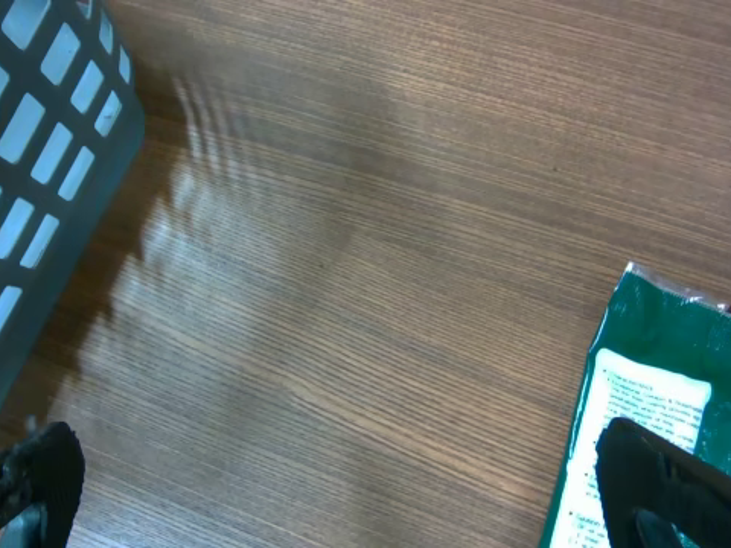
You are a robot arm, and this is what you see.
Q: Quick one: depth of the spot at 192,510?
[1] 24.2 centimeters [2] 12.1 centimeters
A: 1
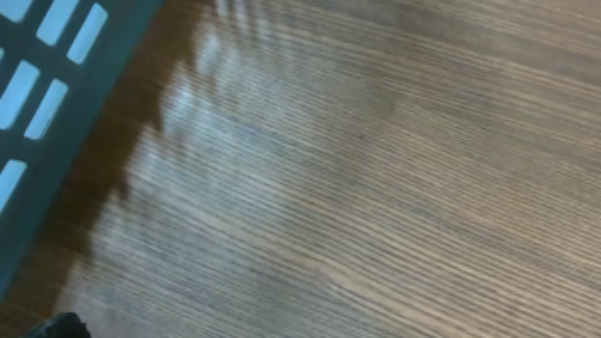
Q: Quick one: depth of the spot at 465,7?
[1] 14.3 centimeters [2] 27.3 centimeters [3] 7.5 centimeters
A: 2
